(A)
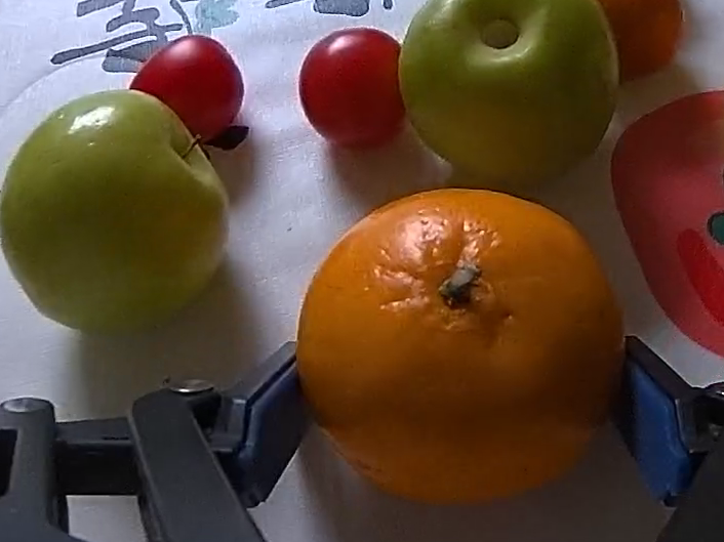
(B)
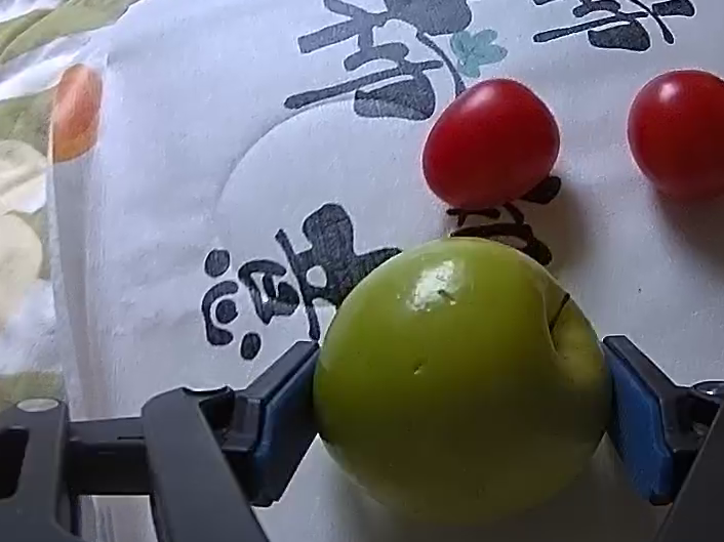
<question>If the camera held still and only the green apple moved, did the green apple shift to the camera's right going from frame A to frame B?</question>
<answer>Yes</answer>
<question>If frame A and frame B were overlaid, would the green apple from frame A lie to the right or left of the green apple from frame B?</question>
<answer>Left</answer>
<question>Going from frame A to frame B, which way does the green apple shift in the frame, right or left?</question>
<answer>Right</answer>
